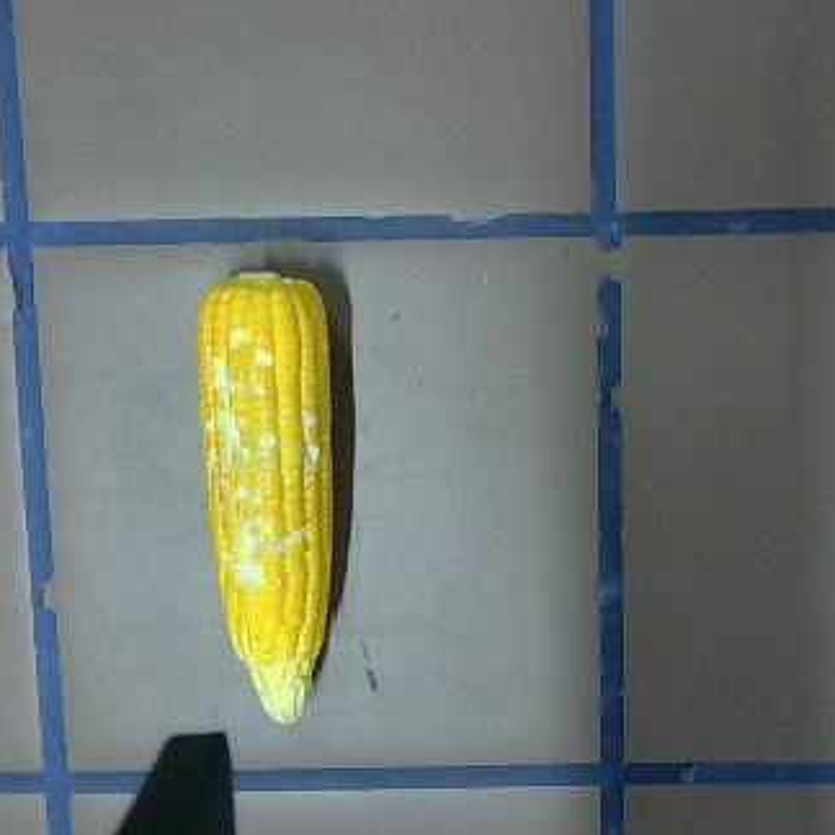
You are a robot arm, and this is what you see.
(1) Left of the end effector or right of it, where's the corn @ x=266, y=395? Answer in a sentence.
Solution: In this image, the corn @ x=266, y=395 sits on the gripper's left.
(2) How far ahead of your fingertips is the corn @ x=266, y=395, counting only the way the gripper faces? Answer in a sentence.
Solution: Along the gripper's pointing direction, the corn @ x=266, y=395 lies ahead of the fingertips by 0.289 metres.
